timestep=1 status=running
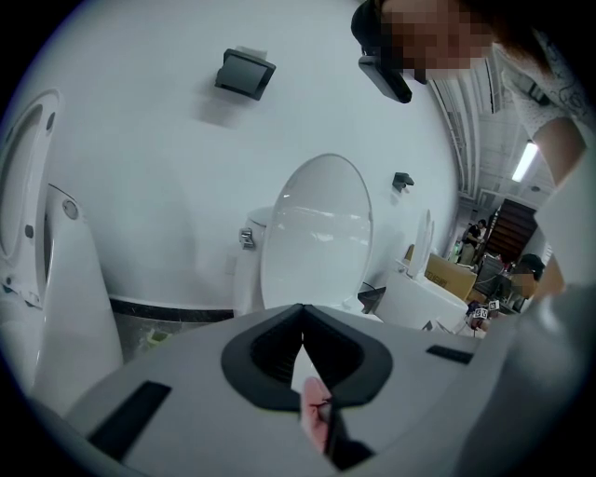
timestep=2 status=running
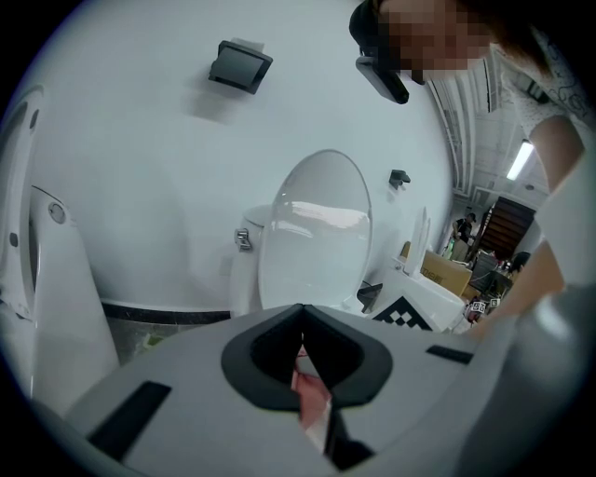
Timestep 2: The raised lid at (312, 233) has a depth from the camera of 12.4 in.
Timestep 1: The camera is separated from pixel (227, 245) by 20.9 in.
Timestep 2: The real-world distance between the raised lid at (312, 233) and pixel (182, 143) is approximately 19.7 in.
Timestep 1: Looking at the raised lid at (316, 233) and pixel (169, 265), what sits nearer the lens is the raised lid at (316, 233).
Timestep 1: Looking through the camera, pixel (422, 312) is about 30.2 in away.
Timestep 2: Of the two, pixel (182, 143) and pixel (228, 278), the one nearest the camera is pixel (182, 143).
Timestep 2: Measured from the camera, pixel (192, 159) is 14.1 in away.
